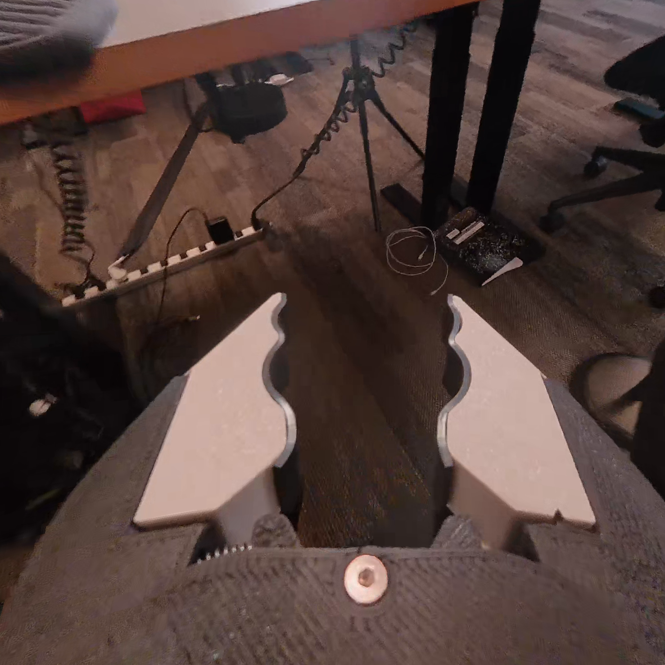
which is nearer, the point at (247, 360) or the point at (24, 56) The point at (247, 360)
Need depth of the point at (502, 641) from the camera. Around 0.043 m
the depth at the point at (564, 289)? Around 0.976 m
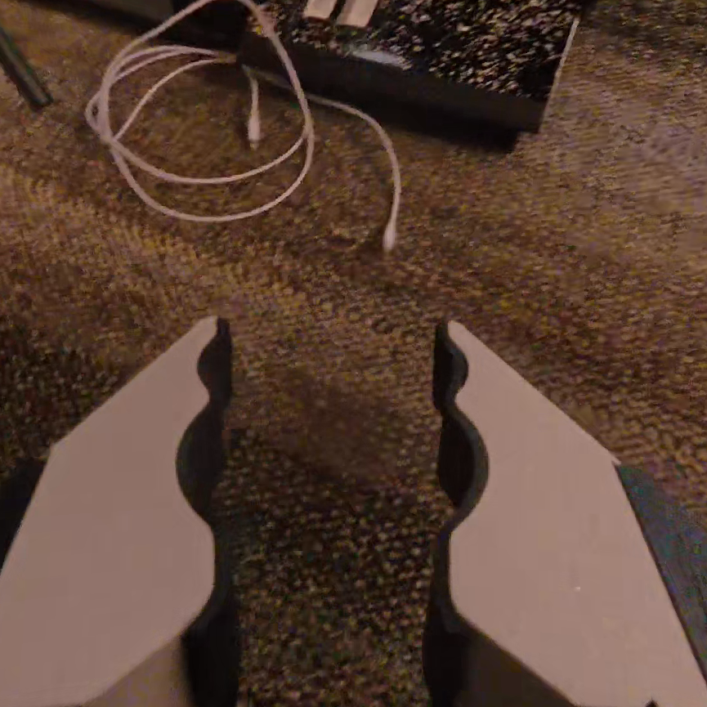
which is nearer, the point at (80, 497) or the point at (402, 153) The point at (80, 497)
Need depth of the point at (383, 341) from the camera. Around 0.448 m
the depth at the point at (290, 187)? Around 0.519 m
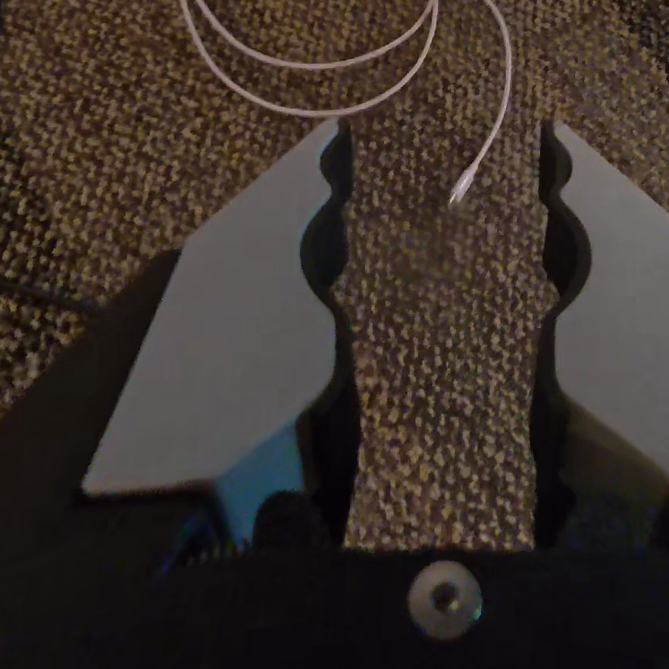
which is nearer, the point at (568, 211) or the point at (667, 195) The point at (568, 211)
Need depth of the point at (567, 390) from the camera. Around 0.072 m
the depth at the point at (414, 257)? Around 0.338 m
